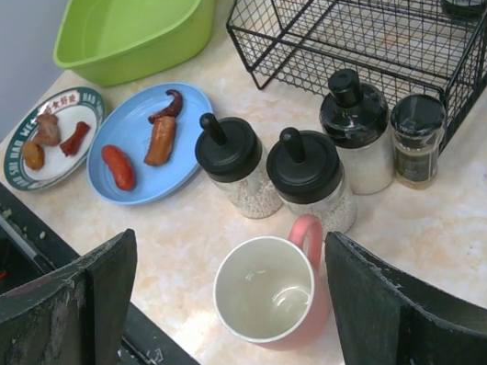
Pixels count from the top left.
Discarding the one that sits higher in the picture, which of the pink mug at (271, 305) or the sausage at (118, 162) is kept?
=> the pink mug
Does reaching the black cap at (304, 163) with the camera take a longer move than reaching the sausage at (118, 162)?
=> no
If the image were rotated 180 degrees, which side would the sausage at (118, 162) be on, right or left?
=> right
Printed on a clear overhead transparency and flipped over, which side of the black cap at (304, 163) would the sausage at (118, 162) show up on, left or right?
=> right
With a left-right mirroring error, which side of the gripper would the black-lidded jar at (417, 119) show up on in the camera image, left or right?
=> left
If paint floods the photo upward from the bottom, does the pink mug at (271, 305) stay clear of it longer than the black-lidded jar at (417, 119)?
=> no
